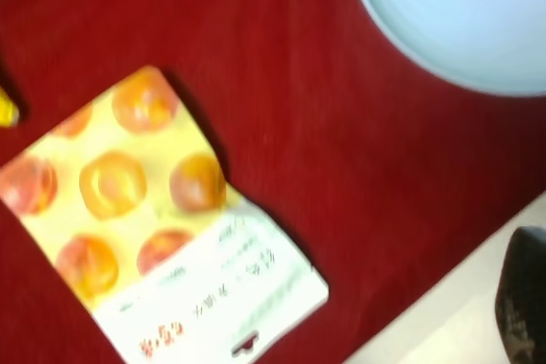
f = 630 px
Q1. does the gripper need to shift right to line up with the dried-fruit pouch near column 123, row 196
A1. nope

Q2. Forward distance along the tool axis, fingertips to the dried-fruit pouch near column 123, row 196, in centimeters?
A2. 25.0 cm

